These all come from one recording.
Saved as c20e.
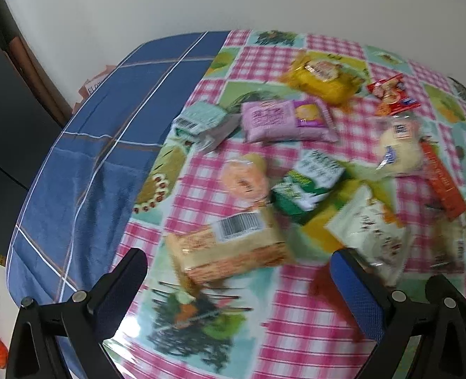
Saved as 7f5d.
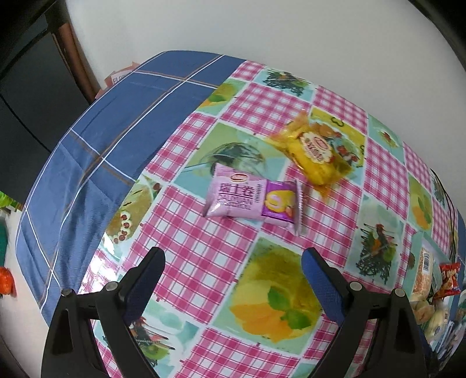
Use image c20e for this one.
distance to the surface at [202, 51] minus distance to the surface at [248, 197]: 17.4 centimetres
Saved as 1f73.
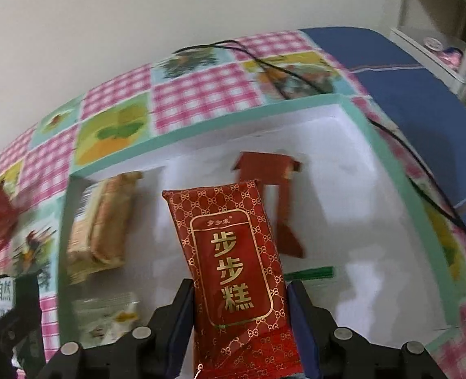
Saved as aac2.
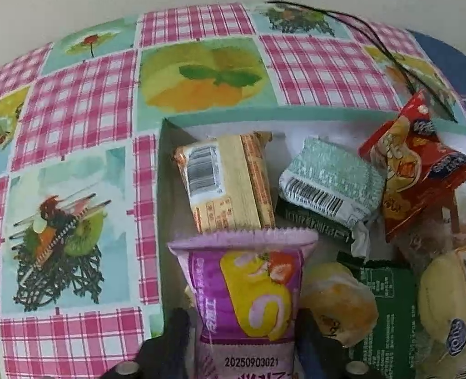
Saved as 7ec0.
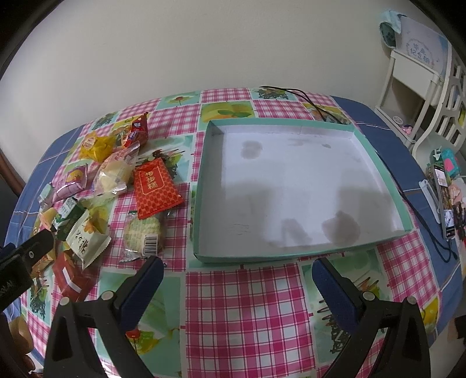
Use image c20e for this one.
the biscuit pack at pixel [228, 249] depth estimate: 16.6 centimetres
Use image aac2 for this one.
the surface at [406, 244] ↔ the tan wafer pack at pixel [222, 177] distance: 12.0 centimetres
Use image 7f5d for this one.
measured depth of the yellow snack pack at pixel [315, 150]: 18.6 centimetres
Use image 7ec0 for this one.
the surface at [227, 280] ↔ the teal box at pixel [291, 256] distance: 7.0 centimetres
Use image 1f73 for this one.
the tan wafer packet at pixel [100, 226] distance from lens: 17.2 centimetres
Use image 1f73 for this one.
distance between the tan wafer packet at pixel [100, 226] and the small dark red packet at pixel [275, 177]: 13.8 centimetres
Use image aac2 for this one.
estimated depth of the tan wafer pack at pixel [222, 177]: 14.8 centimetres
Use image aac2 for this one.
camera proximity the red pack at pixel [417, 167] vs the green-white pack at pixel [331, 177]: the red pack
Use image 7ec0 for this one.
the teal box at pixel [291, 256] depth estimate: 16.4 centimetres
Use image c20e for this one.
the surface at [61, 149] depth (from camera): 31.7 centimetres
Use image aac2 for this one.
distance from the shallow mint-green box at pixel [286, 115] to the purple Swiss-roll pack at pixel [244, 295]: 13.7 centimetres
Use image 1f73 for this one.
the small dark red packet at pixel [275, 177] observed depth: 18.4 centimetres
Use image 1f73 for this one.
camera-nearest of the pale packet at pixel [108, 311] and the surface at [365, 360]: the surface at [365, 360]
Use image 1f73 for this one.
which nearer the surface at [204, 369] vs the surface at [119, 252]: the surface at [204, 369]
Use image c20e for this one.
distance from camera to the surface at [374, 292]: 6.5 centimetres
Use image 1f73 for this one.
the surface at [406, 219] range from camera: 16.5 centimetres
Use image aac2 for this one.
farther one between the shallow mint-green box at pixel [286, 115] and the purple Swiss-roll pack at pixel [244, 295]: the shallow mint-green box
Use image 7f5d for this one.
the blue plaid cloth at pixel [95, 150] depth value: 23.8 centimetres
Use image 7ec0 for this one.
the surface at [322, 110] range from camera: 35.0 centimetres
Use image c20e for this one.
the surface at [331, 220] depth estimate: 18.5 centimetres
